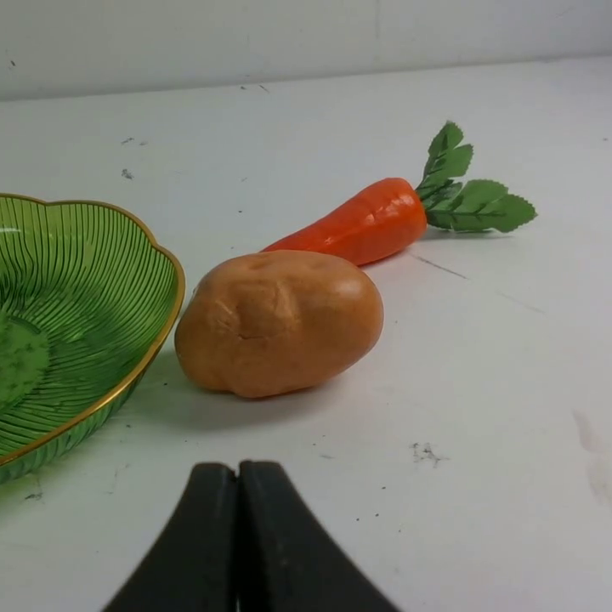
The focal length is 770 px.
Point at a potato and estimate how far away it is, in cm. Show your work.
Position in the image: (280, 324)
Endpoints: (175, 339), (382, 305)
Apparent size = sqrt((382 - 175)^2 + (339 - 305)^2) = 210 px
Physical size: about 9.2 cm
Depth = focal length * physical size / apparent size = 770 * 9.2 / 210 = 33.7 cm
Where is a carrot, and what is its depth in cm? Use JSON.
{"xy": [371, 228], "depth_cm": 43.5}
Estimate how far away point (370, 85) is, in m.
0.730
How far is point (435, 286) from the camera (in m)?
0.431
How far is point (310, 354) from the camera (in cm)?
32.8
